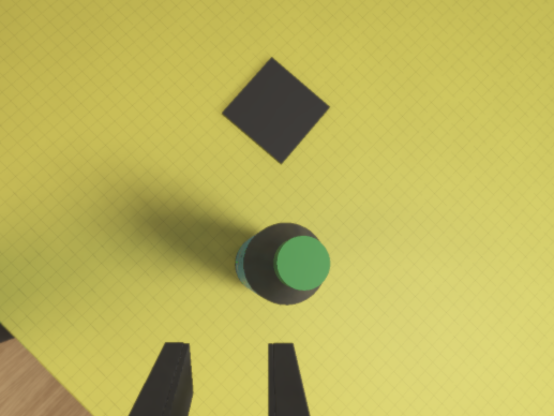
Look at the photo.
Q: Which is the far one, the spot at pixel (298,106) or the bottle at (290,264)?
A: spot at pixel (298,106)
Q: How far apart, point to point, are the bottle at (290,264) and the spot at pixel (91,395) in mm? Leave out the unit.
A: 262
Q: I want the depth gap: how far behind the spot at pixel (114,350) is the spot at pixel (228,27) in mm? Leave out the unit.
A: 61
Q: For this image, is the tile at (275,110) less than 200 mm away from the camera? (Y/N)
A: N.
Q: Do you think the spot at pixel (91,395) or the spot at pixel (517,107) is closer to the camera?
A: spot at pixel (91,395)
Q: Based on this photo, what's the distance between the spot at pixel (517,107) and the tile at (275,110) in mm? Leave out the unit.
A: 263
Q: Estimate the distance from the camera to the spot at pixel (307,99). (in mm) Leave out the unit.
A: 428
